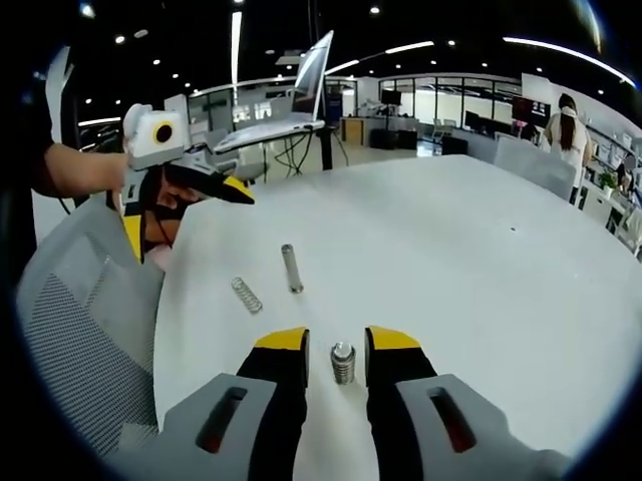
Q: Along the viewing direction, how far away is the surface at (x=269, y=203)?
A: approximately 44.2 cm
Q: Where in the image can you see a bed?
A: I don't see a bed.
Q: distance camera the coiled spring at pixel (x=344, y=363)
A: approximately 11.6 cm
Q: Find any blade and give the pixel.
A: I don't see the blade anywhere in the frame.
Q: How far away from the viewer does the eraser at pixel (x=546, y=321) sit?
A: There isn't an eraser in this view.
